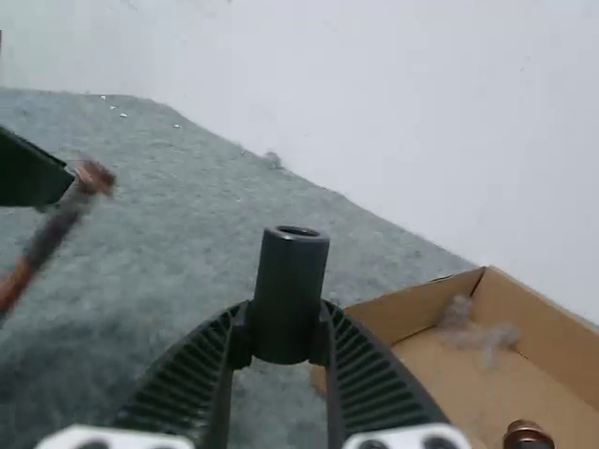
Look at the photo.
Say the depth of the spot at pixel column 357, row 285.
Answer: I'd estimate 32.2 cm.
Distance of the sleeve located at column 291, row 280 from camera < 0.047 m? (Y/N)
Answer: N
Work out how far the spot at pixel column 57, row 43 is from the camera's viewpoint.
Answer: It's about 74.7 cm away.
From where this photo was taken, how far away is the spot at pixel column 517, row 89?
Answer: Close to 36.7 cm.
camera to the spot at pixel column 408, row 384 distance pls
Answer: Around 8.8 cm.
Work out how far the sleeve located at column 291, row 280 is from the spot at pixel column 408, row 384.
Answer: Around 4.1 cm.
